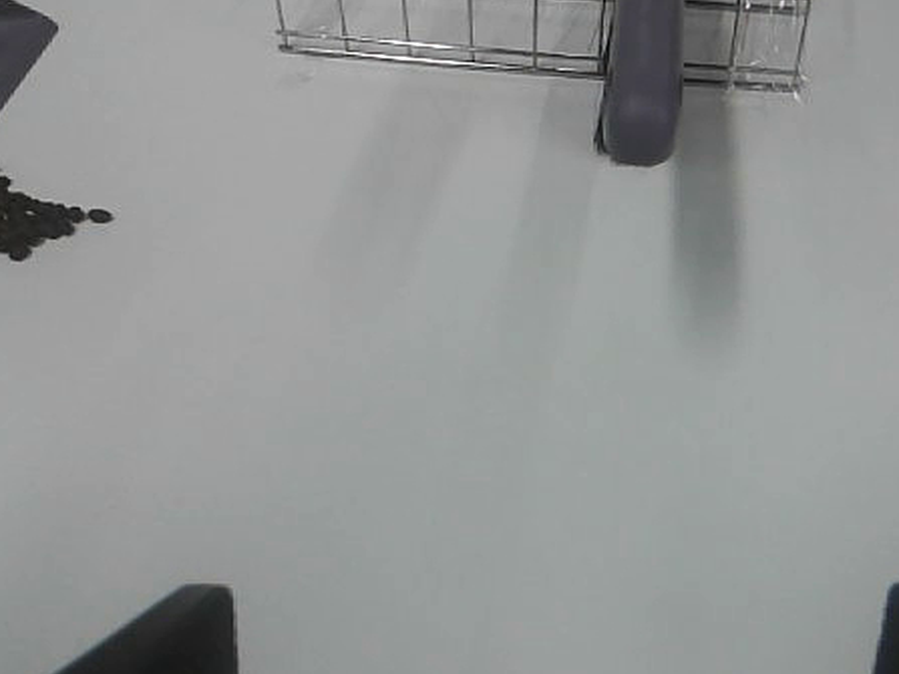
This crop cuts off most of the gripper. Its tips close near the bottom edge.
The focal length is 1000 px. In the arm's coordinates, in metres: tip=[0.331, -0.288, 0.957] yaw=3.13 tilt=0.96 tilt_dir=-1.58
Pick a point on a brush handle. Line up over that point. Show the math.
Brush handle: at (640, 49)
Going straight down, the gripper lands: below the image
Offset right in the image ≈ 0.035 m
Offset up in the image ≈ 0.270 m
Image right, in the arm's axes = (cos(yaw), sin(yaw)) = (cos(3.13), sin(3.13)) = (-1.000, 0.012)
Image up, in the arm's axes = (-sin(yaw), cos(yaw)) = (-0.012, -1.000)
Move = offset right × image right + offset up × image up = 0.035 × (-1.000, 0.012) + 0.270 × (-0.012, -1.000) = (-0.038, -0.270) m
Goal = tip + move = (0.331, -0.288) + (-0.038, -0.270) = (0.293, -0.558) m
Distance to move = √((-0.038)² + (-0.270)²) = 0.273 m
Already lined up (within 0.02 m)? 0.273 ≥ 0.02, so no
